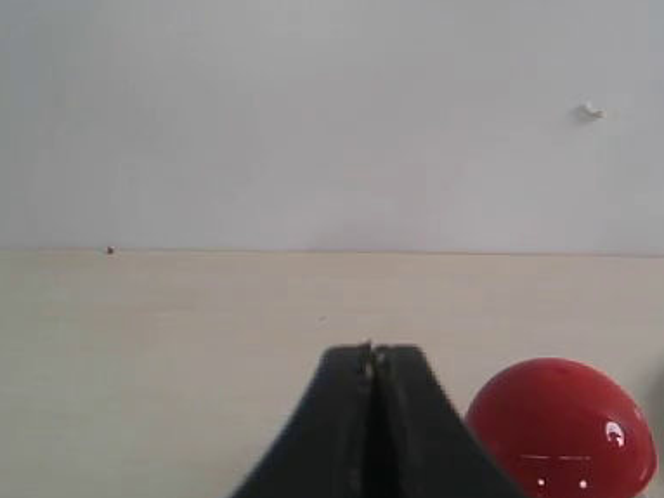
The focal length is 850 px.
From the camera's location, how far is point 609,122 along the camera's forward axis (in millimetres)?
655

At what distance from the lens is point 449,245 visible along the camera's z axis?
0.717 meters

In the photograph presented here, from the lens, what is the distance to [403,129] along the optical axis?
67.0cm

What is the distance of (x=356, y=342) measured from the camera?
0.594 m

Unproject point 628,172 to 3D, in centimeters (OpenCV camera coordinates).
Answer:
(23.8, -6.1, 67.4)

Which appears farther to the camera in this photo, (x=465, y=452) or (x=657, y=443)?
(x=657, y=443)

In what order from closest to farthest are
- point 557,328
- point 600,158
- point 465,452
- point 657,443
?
point 465,452 → point 657,443 → point 557,328 → point 600,158

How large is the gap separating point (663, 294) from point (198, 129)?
1.259 ft

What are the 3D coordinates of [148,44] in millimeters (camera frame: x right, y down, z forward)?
(-141, -157, 653)

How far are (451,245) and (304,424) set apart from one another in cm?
63.2

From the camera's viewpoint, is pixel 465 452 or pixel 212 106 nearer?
pixel 465 452

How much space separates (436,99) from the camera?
0.656 meters

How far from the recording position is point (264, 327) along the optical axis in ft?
2.020

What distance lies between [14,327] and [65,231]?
5.14 inches

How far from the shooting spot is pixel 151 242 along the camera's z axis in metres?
0.735

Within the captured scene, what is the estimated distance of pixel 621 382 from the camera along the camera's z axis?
21.30 inches

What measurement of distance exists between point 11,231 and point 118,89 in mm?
166

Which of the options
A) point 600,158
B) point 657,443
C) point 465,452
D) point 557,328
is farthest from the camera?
point 600,158

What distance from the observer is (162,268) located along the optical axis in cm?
70.7

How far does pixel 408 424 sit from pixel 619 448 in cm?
33.7

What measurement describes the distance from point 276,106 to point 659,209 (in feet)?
1.054

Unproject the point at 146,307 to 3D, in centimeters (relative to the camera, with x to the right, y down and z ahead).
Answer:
(-13.7, 4.3, 64.6)
